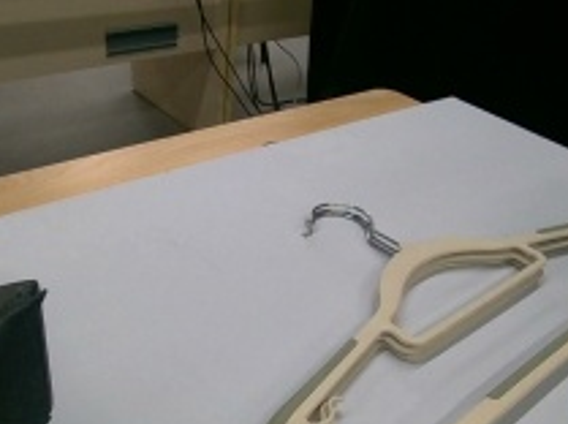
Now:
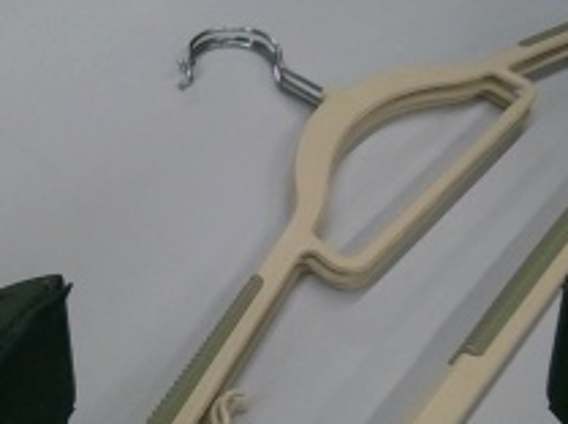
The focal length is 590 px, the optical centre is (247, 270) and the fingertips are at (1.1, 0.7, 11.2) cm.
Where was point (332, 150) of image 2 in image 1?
[405, 278]
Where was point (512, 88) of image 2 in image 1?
[530, 258]
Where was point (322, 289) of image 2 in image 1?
[393, 359]
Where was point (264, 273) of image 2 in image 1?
[358, 338]
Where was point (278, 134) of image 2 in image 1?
[367, 270]
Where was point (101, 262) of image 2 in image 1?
[248, 325]
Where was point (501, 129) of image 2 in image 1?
[521, 277]
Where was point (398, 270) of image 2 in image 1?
[446, 356]
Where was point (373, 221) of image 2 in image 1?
[431, 323]
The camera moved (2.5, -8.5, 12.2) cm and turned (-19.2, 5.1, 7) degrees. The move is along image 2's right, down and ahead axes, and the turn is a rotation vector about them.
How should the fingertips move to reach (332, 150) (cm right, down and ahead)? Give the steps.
Match in image 1: (405, 278)
Lens distortion: small
Corrected for the turn = (405, 278) rotated by (19.2, -5.1, -7) degrees = (344, 58)
Shift in y = 58 − 150 = -92 px
Pixels from centre = 58 − 270 = -212 px
Depth = (focal length × move down − pixels from centre × move ahead) / shift = (590 × (-8.5) − (-212) × 12.2) / (-92) = (-5015 − (-2586.4)) / (-92) = -2428.6 / (-92) = 26.4 cm
Right of the camera = (x − centre x) × depth / focal length = (332 − 247) × 26.4 / 590 = 3.8 cm
Down from the camera = (y − centre y) × depth / focal length = (150 − 270) × 26.4 / 590 = -5.4 cm
Offset = (right, down, depth) − fingertips = (3.8, -5.4, 26.4) − (1.1, 0.7, 11.2) = (2.7, -6.1, 15.2) cm
Would the fingertips close on that exact spot? no
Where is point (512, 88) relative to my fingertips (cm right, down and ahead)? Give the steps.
Match in image 1: (530, 258)
Lens distortion: small
Corrected for the turn = (530, 258) rotated by (19.2, -5.1, -7) degrees = (470, 22)
Shift in y = 22 − 88 = -66 px
Pixels from centre = 22 − 270 = -248 px
Depth = (focal length × move down − pixels from centre × move ahead) / shift = (590 × (-8.5) − (-248) × 12.2) / (-66) = (-5015 − (-3025.6)) / (-66) = -1989.4 / (-66) = 30.1 cm
Right of the camera = (x − centre x) × depth / focal length = (512 − 247) × 30.1 / 590 = 13.5 cm
Down from the camera = (y − centre y) × depth / focal length = (88 − 270) × 30.1 / 590 = -9.3 cm
Offset = (right, down, depth) − fingertips = (13.5, -9.3, 30.1) − (1.1, 0.7, 11.2) = (12.4, -10.0, 18.9) cm
Would the fingertips close on that exact spot? no
